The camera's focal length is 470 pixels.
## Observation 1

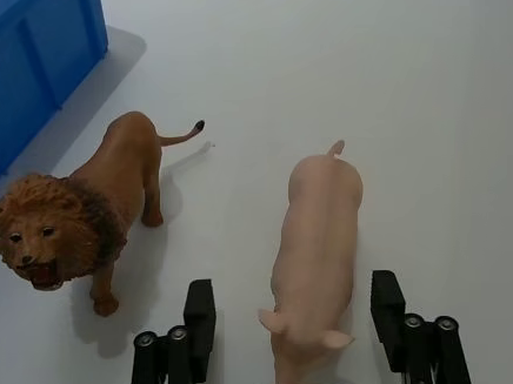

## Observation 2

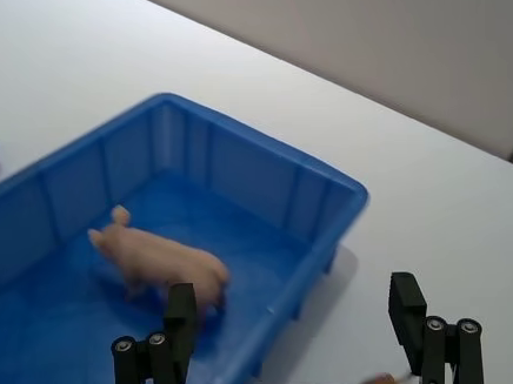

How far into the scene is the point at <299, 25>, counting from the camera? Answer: Approximately 21.3 inches
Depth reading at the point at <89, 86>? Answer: Approximately 19.0 inches
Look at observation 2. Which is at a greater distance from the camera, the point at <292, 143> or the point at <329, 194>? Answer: The point at <292, 143>
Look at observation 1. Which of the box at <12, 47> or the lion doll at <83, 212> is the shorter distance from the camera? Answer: The lion doll
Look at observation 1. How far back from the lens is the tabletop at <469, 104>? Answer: Approximately 10.9 inches
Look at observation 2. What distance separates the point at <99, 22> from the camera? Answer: Approximately 22.7 inches
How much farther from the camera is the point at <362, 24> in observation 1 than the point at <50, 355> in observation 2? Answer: 2.1 inches
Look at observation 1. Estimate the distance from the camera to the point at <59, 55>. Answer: Approximately 9.2 inches
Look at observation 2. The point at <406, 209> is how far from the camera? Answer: Approximately 15.7 inches
